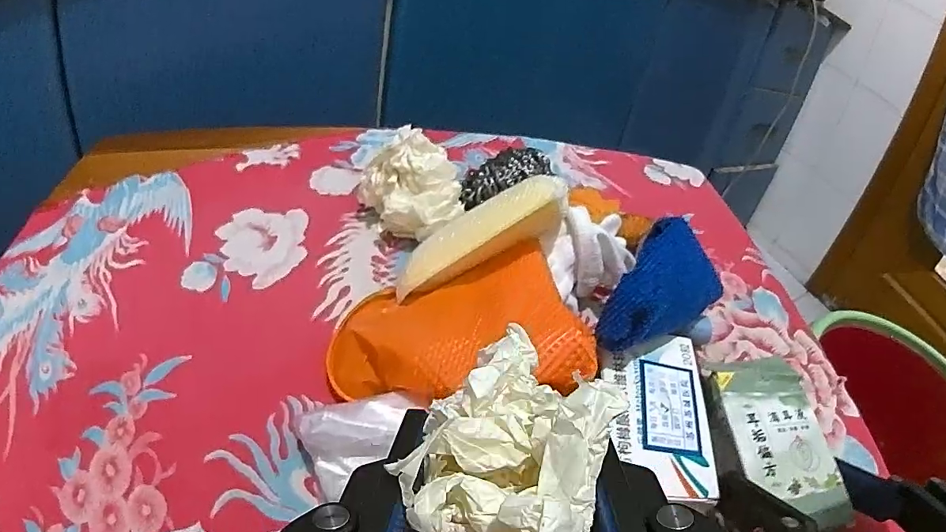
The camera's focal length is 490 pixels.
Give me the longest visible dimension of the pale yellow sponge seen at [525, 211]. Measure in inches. 3.3 in.
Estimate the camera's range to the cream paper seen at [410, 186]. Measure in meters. 0.261 m.
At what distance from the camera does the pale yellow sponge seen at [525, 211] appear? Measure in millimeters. 205 mm.
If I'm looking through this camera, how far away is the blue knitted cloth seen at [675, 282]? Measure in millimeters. 197 mm.
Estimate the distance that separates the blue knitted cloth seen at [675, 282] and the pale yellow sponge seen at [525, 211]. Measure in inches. 2.8 in.
